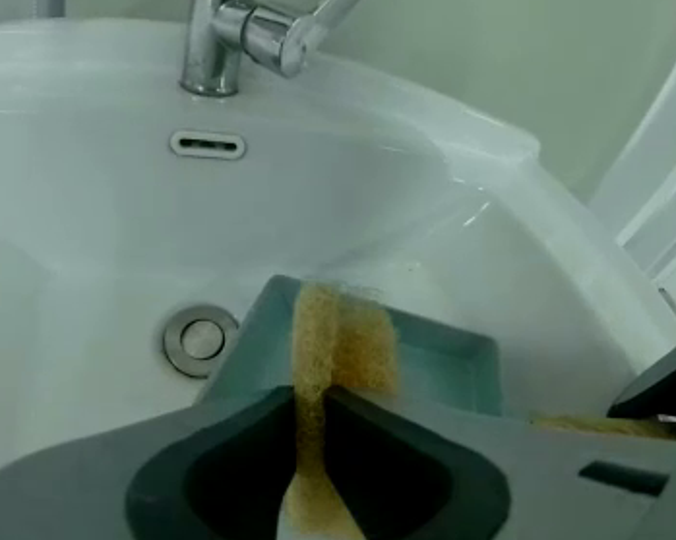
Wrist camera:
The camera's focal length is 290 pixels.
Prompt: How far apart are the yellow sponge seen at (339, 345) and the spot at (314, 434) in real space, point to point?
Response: about 3.5 centimetres

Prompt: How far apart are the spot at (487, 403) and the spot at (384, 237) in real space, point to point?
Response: about 18.3 centimetres

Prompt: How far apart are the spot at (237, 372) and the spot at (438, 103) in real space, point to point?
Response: about 36.9 centimetres

